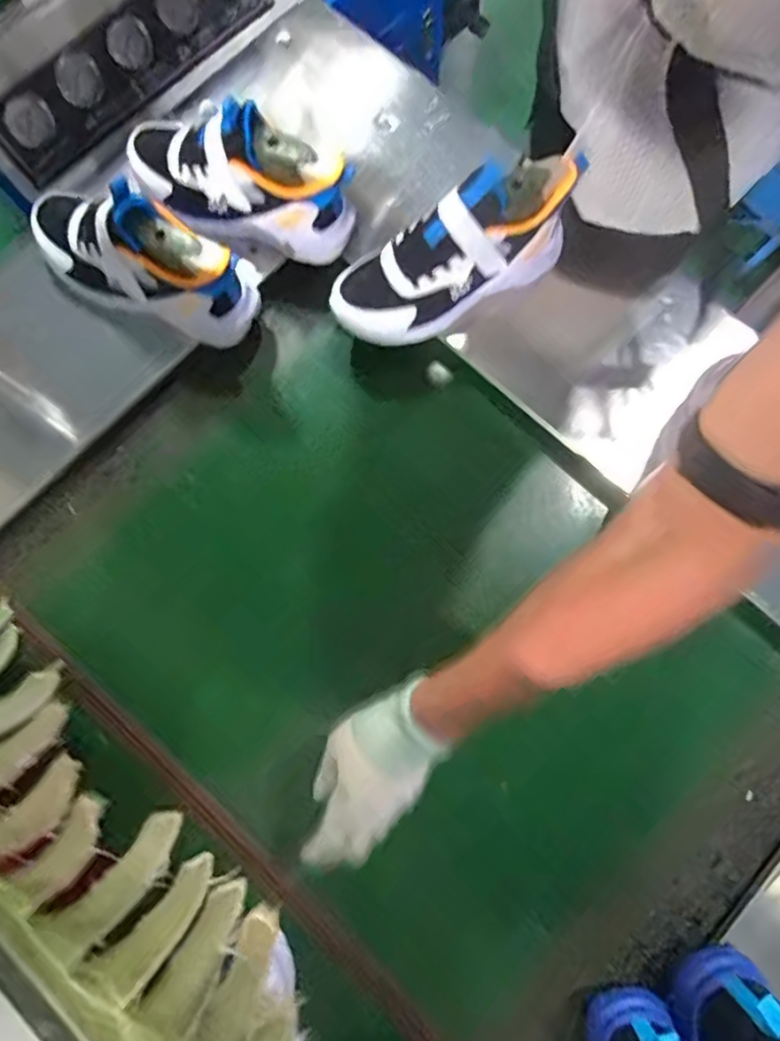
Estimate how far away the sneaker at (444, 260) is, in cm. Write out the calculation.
Edges: (350, 336), (585, 156)
True span parallel to the image plane: about 30.4 cm
Span in pixels = sqrt((585 - 350)^2 + (336 - 156)^2) = 296 px
Focal length: about 590 px
Distance from the camera = focal length * true span / span in pixels = 590 * 30.4 / 296 = 60.6 cm
